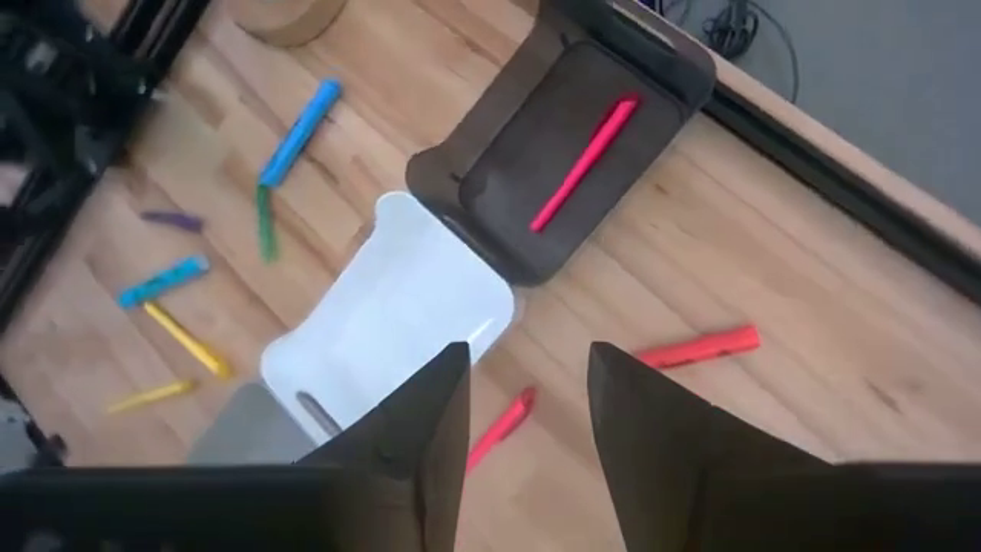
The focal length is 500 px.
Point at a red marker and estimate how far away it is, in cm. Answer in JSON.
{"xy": [610, 128], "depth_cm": 39.7}
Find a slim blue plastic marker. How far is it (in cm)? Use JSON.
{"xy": [192, 267], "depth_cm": 51.6}
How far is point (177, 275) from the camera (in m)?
0.52
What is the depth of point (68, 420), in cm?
58.6
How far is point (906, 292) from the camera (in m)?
0.34
